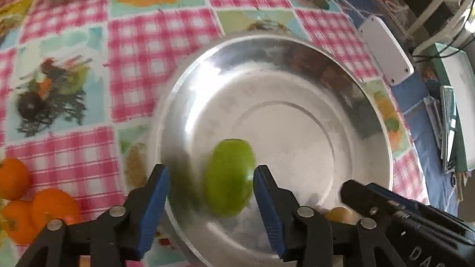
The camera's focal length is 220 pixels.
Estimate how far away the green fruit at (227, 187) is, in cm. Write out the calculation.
Real size ≈ 5.5 cm
Edges: (223, 216), (234, 138)
Apparent size = √((234 − 223)² + (216 − 138)²) = 79 px
Depth = focal length × real size ÷ apparent size = 220 × 5.5 ÷ 79 = 15.3 cm
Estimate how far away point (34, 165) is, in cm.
14.2
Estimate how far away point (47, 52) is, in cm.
18.4
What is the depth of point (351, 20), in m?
0.30
